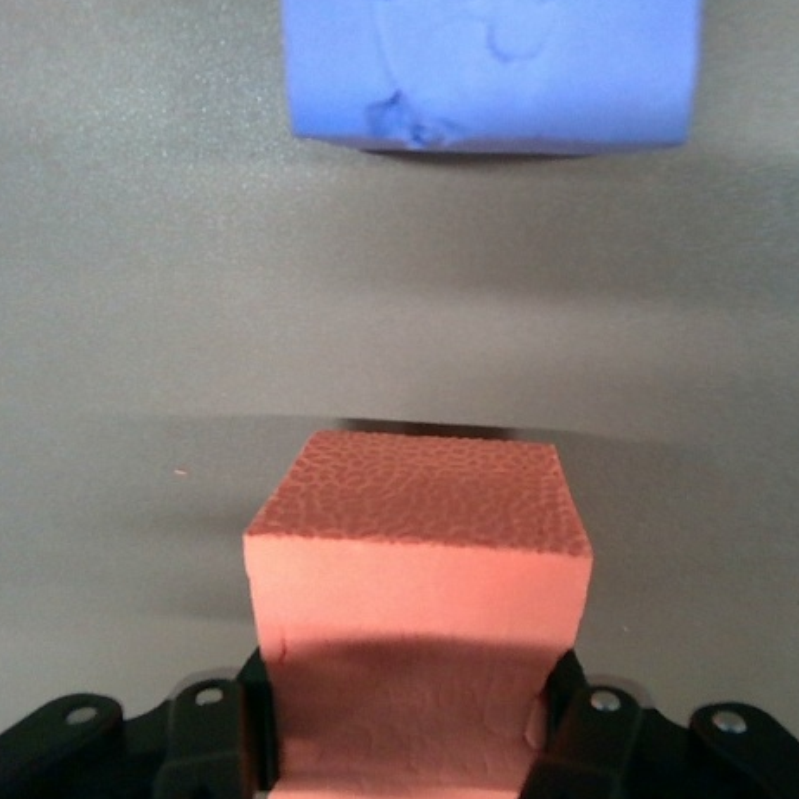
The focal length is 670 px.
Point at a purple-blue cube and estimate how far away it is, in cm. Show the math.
Location: (493, 66)
Edges: (284, 71), (696, 71)
Span in the image = 696 − 284 = 412 px
True span ≈ 6.3 cm
Depth = focal length × true span / span in the image = 670 × 6.3 / 412 = 10.2 cm
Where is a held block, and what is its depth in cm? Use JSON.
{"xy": [415, 585], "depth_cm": 11.8}
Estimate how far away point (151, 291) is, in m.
0.169
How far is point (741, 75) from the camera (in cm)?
15.1
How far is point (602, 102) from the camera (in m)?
0.103
